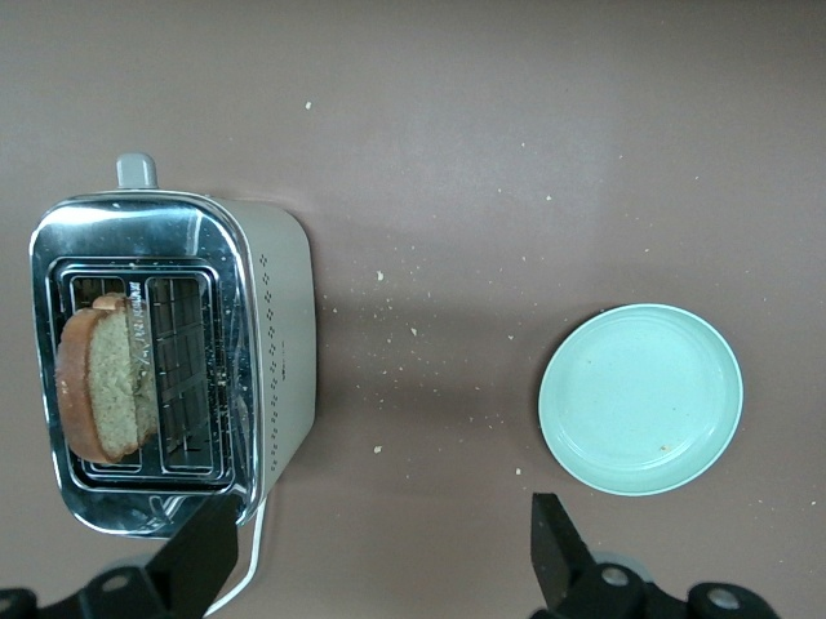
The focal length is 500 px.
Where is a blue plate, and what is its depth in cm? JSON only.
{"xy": [640, 393], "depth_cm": 50.6}
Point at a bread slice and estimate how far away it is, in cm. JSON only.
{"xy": [105, 377], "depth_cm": 30.9}
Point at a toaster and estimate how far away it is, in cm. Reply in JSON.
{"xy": [213, 271], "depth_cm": 32.4}
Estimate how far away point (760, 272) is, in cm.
48.5
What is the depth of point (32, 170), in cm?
50.1
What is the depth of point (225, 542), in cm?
14.2
